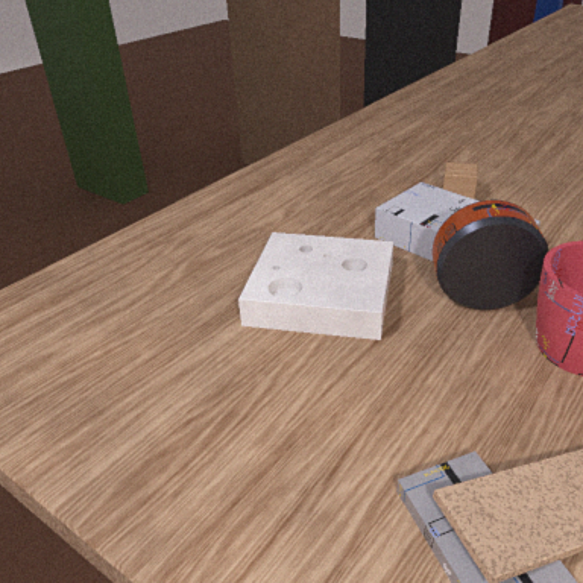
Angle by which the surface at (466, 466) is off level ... 0 deg
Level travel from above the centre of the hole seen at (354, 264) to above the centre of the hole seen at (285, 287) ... 6.4 cm
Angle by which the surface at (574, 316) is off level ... 86 deg
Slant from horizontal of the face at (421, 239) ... 90 deg
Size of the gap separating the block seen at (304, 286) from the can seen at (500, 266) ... 3.5 cm
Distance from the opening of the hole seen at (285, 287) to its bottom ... 1.0 cm
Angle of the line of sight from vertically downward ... 55 deg
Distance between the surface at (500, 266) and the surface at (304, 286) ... 15.0 cm
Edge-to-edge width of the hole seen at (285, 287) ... 2.7 cm
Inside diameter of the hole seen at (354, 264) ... 2.1 cm
